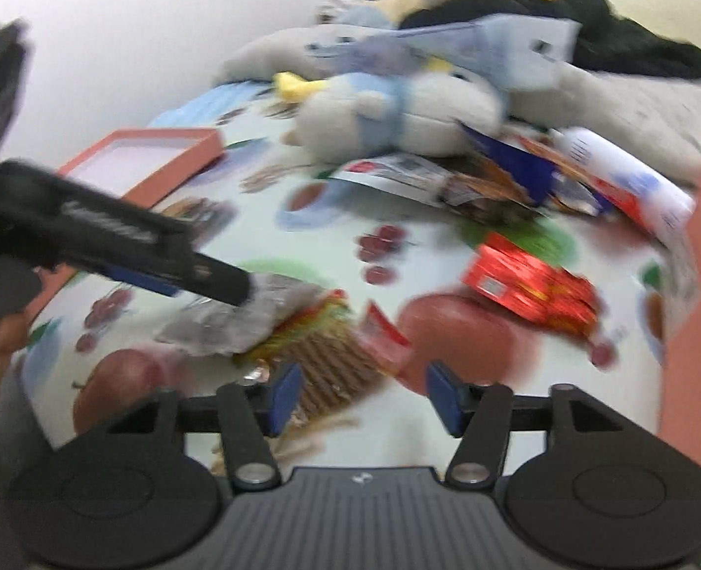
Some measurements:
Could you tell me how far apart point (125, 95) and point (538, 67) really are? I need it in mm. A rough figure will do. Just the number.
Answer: 1144
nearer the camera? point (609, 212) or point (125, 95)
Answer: point (609, 212)
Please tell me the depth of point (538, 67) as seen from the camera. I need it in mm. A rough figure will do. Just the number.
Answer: 336
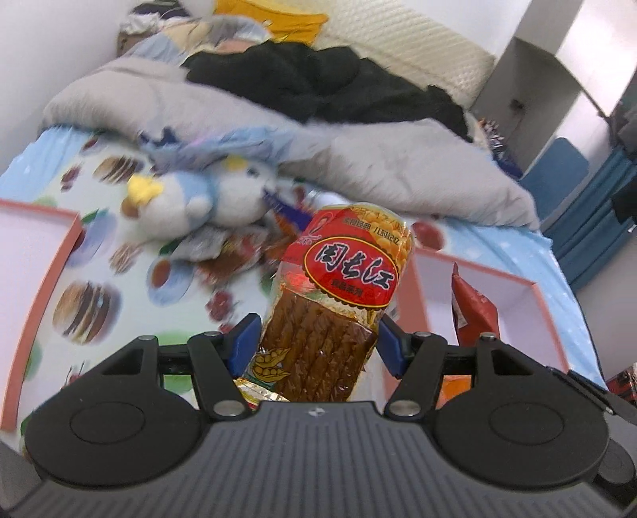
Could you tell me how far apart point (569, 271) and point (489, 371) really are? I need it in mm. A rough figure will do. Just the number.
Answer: 2632
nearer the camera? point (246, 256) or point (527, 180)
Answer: point (246, 256)
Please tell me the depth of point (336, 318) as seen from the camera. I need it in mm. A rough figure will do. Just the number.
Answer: 138
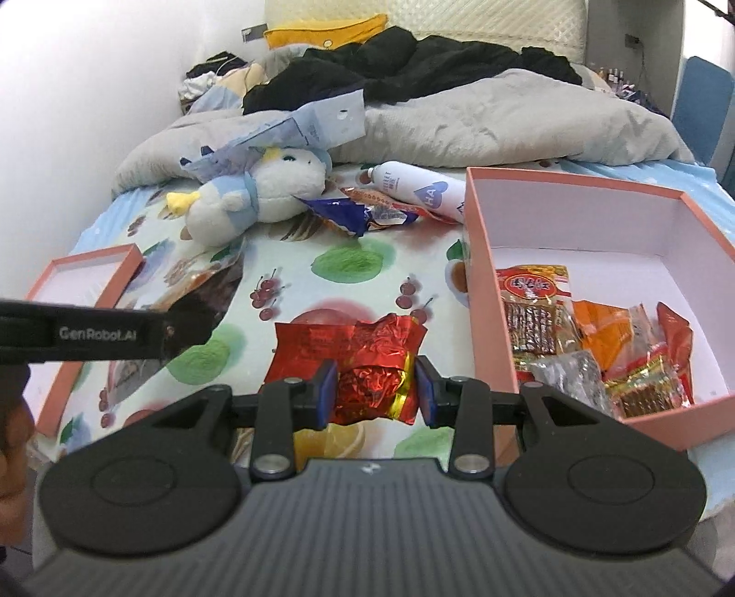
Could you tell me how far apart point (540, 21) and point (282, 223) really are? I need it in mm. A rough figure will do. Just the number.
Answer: 1870
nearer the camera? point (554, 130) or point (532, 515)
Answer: point (532, 515)
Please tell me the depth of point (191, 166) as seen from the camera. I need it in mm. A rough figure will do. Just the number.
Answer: 460
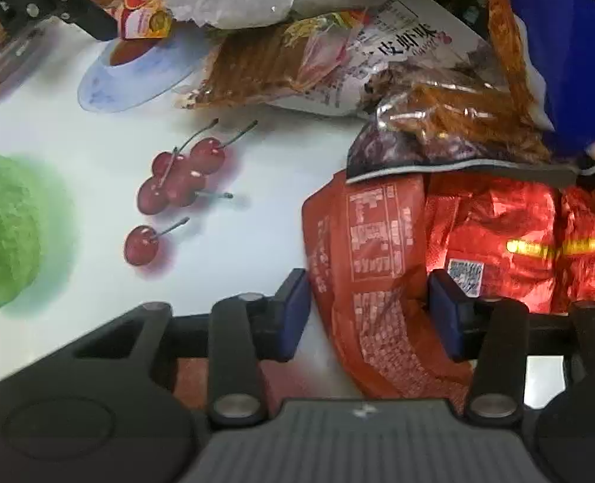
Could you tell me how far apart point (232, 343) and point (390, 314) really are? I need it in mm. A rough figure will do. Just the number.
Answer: 67
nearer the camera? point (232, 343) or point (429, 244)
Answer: point (232, 343)
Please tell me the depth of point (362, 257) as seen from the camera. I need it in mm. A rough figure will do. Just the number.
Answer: 141
